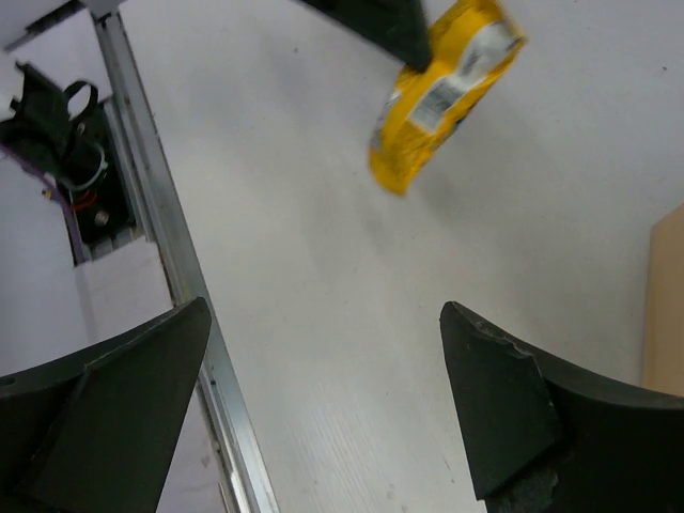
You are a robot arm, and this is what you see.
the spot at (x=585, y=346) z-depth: 36.5 centimetres.
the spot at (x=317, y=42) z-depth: 53.0 centimetres.
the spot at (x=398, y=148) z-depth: 26.7 centimetres.
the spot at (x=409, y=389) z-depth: 38.6 centimetres.
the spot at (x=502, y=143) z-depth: 43.7 centimetres.
